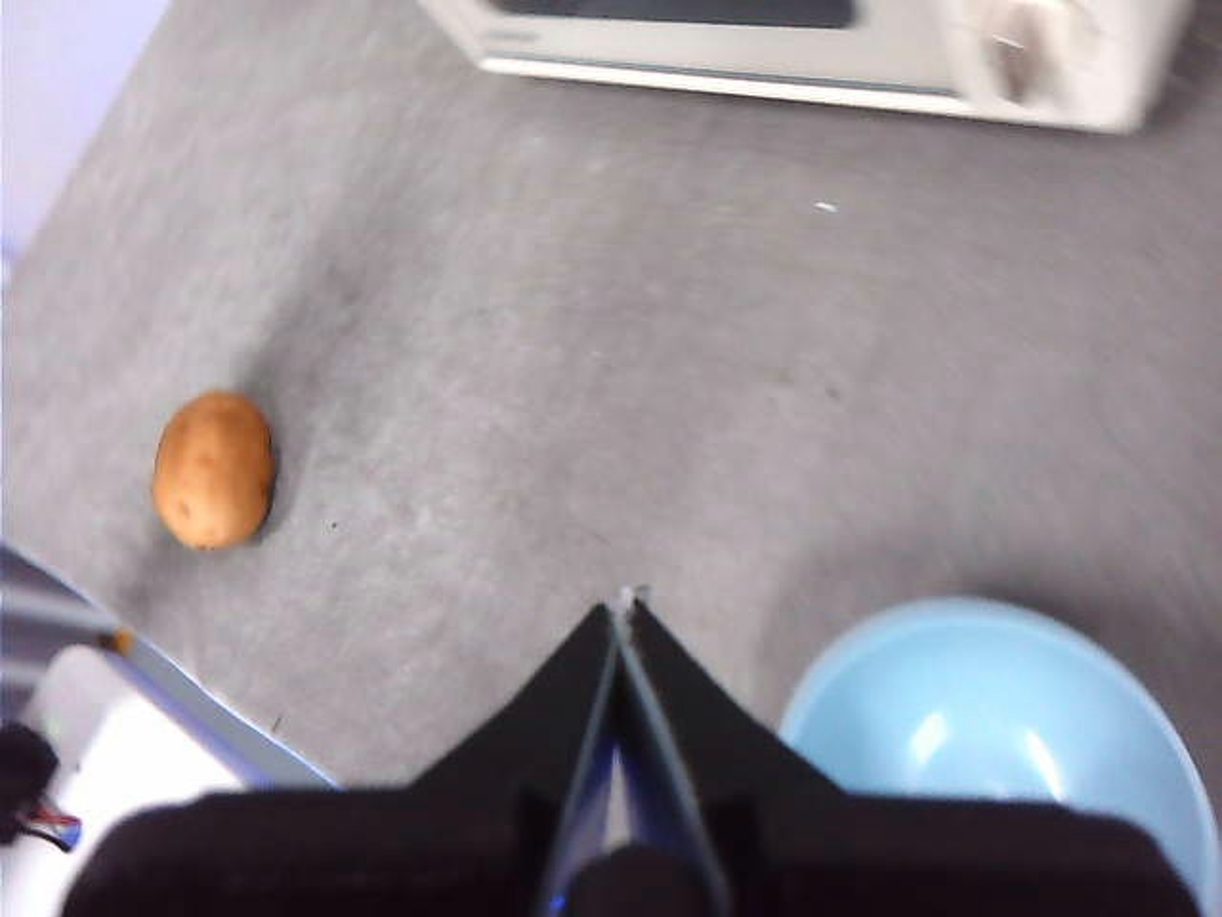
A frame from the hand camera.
Prompt: If the camera had to face away from the blue bowl near (978, 698), which way would it rotate, left or right?
Response: left

Prompt: Should the camera pan right to bring the blue bowl near (978, 698) to the centre of the shot?
Response: yes

